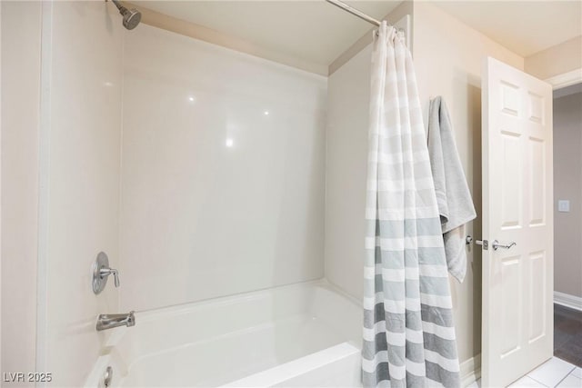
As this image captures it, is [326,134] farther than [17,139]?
Yes

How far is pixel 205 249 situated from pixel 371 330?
3.54 ft

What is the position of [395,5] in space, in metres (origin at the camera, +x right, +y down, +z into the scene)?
(0.59, -1.07, 1.30)

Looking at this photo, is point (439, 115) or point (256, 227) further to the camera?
point (256, 227)

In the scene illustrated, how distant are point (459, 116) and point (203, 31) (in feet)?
5.66

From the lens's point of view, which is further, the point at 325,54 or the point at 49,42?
the point at 325,54

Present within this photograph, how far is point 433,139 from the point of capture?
3.96 feet

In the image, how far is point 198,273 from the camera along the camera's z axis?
149cm

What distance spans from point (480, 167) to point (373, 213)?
1004 mm

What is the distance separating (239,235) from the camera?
1.61 meters

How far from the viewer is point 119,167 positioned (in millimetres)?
1270

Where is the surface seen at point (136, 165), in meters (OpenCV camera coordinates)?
(-0.90, -0.16, 1.33)

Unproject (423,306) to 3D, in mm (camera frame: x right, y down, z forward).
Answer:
(611, 521, 1056)

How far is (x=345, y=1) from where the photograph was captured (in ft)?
4.24

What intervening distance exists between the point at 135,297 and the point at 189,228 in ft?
1.59

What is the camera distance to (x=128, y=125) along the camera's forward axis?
1.31 metres

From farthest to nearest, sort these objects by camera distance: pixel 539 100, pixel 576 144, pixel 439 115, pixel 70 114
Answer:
pixel 576 144
pixel 539 100
pixel 439 115
pixel 70 114

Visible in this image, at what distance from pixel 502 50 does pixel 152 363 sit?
3.00 metres

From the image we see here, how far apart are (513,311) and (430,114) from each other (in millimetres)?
1302

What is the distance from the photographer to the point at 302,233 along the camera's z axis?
6.02ft

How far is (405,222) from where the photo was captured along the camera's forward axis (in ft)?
3.40

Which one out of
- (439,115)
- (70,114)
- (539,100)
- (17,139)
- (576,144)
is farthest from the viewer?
(576,144)

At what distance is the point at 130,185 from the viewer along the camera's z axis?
1.32m
